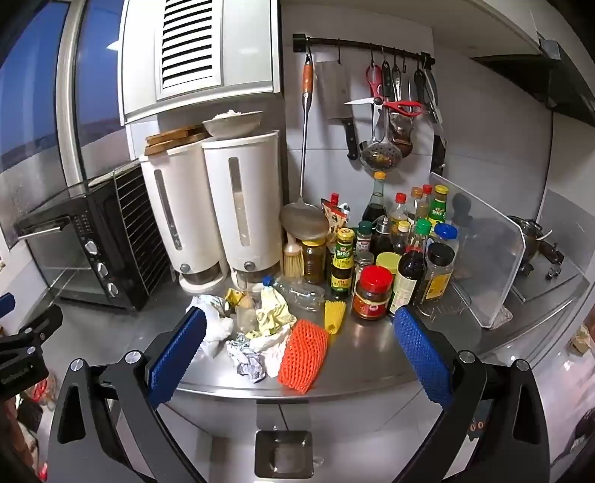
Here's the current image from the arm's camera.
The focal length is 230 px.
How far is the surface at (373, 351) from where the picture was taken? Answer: 42.8 centimetres
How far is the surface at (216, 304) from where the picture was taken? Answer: 49.8 centimetres
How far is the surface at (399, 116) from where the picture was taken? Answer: 48.4 centimetres
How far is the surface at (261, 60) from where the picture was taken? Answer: 39.7 centimetres
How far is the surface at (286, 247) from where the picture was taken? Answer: 61.1 centimetres
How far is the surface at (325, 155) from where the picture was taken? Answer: 59.7 centimetres
